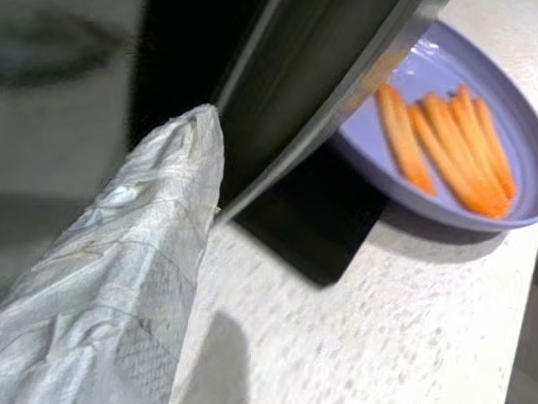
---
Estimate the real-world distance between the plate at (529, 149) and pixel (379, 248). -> 16.1 centimetres
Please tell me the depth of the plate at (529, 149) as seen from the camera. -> 41.1 centimetres
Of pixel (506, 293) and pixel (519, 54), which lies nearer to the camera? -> pixel (506, 293)
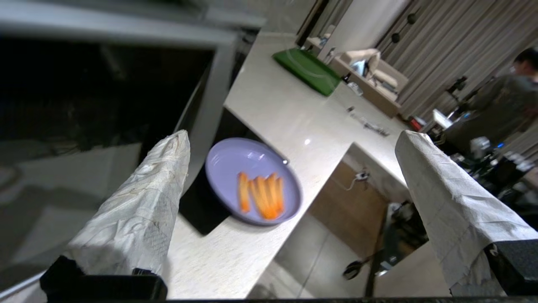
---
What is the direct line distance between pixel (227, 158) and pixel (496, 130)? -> 206.0 centimetres
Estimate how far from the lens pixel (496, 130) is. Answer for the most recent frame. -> 181.9 centimetres
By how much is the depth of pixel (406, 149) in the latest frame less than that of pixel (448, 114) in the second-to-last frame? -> 28.7 centimetres
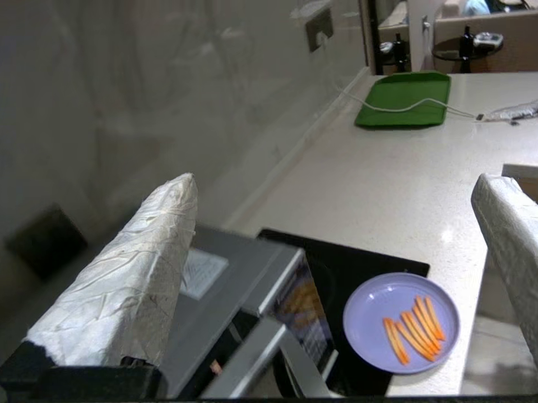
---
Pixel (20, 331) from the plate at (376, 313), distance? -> 55.7 centimetres
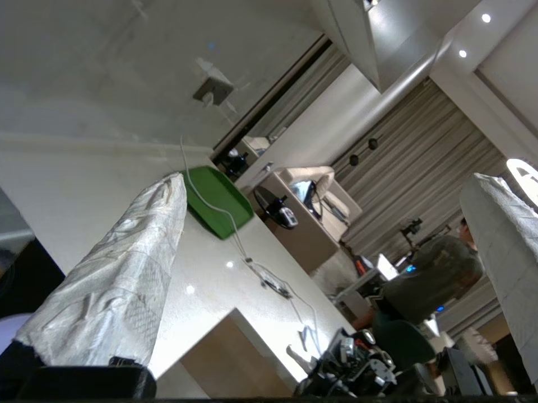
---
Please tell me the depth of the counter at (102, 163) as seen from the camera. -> 107.7 centimetres
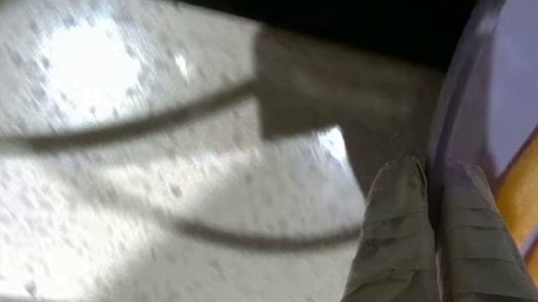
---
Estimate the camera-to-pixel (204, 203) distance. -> 19.1 centimetres
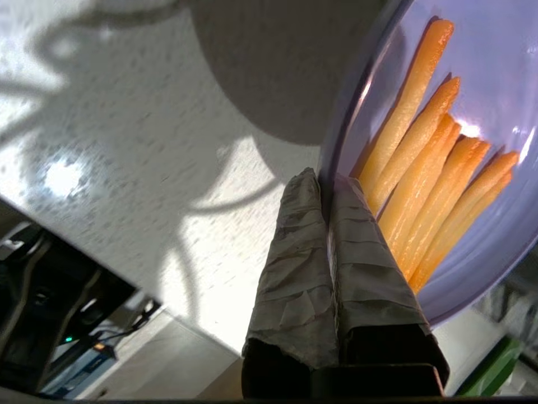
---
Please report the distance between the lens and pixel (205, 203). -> 24.2 centimetres
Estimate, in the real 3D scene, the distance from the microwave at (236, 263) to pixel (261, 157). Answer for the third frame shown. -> 59.9 centimetres
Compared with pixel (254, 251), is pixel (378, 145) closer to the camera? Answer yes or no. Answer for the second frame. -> no
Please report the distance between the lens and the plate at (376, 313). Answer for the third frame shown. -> 65.9 centimetres
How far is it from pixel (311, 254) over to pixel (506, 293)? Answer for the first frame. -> 12.4 centimetres
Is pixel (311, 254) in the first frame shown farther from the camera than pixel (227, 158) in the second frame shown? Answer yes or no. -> no
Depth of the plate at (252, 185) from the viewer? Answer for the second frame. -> 51.1 centimetres
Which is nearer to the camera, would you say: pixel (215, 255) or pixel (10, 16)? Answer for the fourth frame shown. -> pixel (10, 16)
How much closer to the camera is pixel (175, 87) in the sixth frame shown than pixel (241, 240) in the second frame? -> 23.7 centimetres
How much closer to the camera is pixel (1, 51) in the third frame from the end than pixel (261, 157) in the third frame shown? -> 36.7 centimetres
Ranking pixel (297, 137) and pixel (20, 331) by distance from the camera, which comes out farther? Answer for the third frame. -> pixel (297, 137)
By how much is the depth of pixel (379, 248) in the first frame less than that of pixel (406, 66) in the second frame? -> 265.3 centimetres
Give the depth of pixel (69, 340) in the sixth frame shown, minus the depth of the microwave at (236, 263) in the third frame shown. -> 36.5 centimetres
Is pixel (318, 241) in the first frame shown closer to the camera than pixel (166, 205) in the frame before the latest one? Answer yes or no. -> no
